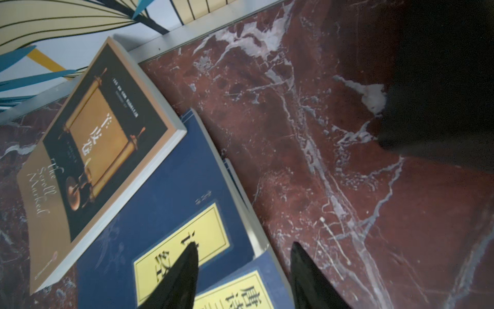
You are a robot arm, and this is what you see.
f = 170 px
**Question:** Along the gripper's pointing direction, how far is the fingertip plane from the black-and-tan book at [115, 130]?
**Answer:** Something like 97 millimeters.

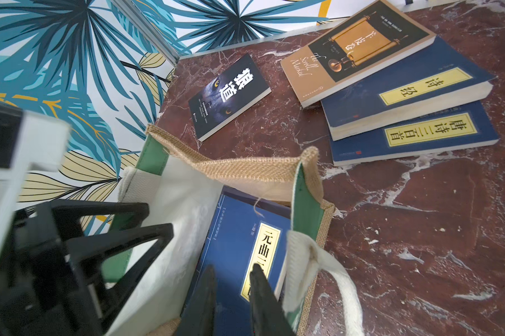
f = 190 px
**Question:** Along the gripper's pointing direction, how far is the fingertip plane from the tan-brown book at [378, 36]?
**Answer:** Something like 338 millimeters.

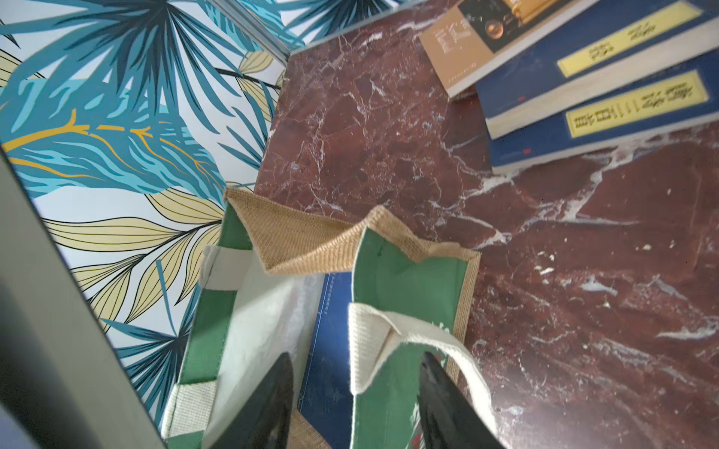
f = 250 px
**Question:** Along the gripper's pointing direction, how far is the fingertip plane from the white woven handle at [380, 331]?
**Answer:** Something like 30 millimeters.

